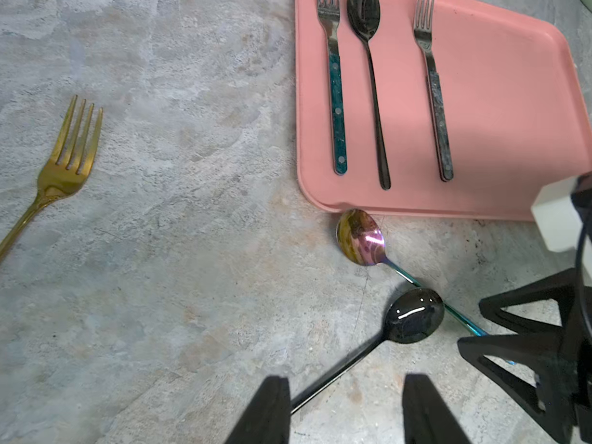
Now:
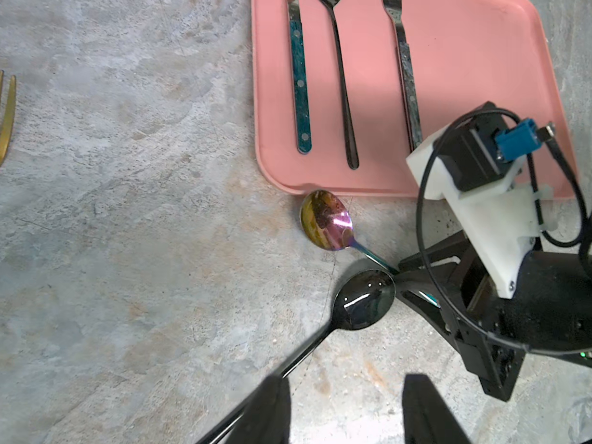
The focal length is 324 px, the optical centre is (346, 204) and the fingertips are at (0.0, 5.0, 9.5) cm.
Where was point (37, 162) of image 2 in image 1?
[113, 180]
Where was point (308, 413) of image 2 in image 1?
[341, 421]
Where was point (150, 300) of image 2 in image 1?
[202, 305]
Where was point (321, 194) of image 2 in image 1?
[356, 212]
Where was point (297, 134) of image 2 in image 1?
[334, 157]
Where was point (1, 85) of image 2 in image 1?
[90, 115]
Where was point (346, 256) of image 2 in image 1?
[378, 272]
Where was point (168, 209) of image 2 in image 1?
[220, 224]
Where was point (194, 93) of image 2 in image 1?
[244, 120]
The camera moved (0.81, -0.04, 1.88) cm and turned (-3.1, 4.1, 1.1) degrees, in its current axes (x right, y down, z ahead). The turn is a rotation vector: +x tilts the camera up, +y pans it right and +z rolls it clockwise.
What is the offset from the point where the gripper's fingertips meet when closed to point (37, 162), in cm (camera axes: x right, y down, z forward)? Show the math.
Same point in image 1: (113, 180)
Lens distortion: small
Corrected for the turn = (113, 180) rotated by (3.1, -4.1, -1.1) degrees = (74, 165)
Parallax in x = 74 - 37 = 37 px
Pixels from centre = 74 - 346 = -272 px
Depth = (focal length * move right - pixels from centre * move ahead) / parallax = (324 * 0.81 - (-272) * 1.88) / 37 = (262.44 - (-511.36)) / 37 = 773.8 / 37 = 20.9 cm
Right of the camera = (x - centre x) * depth / focal length = (37 - 346) * 20.9 / 324 = -19.9 cm
Down from the camera = (y - centre y) * depth / focal length = (162 - 204) * 20.9 / 324 = -2.7 cm
Offset = (right, down, depth) - fingertips = (-19.9, -2.7, 20.9) - (0.0, 5.0, 9.5) = (-19.9, -7.7, 11.4) cm
Would the fingertips close on that exact spot? no
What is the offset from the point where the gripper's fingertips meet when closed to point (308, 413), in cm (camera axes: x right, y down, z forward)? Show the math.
Same point in image 1: (341, 421)
Lens distortion: small
Corrected for the turn = (341, 421) rotated by (3.1, -4.1, -1.1) degrees = (322, 397)
Parallax in y = 397 - 413 = -16 px
Pixels from centre = 397 - 204 = 193 px
Depth = (focal length * move down - pixels from centre * move ahead) / parallax = (324 * (-0.04) - 193 * 1.88) / (-16) = (-12.96 - 362.84) / (-16) = -375.8 / (-16) = 23.5 cm
Right of the camera: about -2.8 cm
Down from the camera: about 14.2 cm
Offset = (right, down, depth) - fingertips = (-2.8, 14.2, 23.5) - (0.0, 5.0, 9.5) = (-2.8, 9.2, 14.0) cm
Would the fingertips close on that exact spot? no
